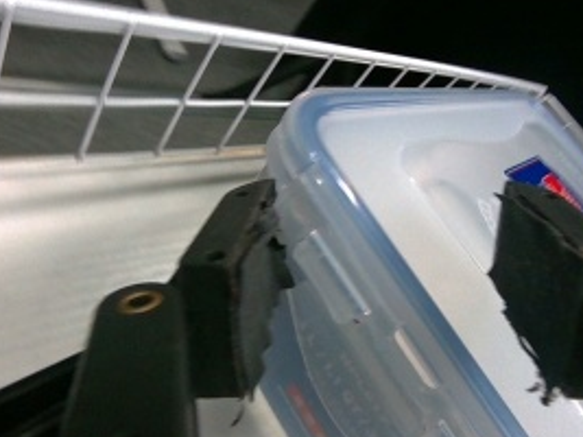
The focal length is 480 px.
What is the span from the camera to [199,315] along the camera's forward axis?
8.0cm

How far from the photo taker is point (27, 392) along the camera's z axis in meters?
0.07

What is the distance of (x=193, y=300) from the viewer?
3.14 inches

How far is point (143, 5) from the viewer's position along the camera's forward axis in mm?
1560

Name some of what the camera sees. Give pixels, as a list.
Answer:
- container (405, 193)

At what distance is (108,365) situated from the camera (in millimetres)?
60

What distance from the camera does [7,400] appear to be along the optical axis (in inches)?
2.54
